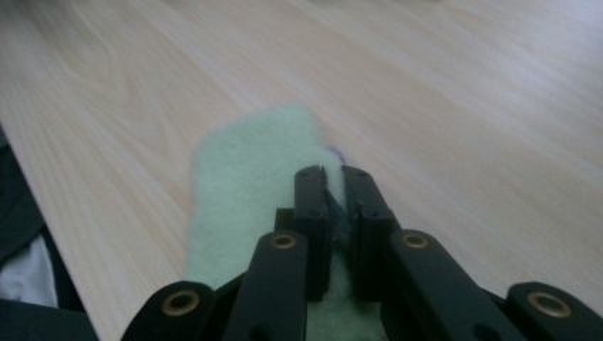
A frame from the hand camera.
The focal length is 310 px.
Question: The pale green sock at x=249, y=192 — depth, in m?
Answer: 0.124 m from the camera.

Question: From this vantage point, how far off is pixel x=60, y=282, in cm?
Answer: Roughly 21.7 cm.

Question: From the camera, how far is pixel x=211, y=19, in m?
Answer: I'd say 0.214 m.

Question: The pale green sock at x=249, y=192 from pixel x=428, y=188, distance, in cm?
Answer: approx 7.8 cm

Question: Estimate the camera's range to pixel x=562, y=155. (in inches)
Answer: It's roughly 5.5 in from the lens.

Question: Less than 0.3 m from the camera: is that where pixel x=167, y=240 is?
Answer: Yep

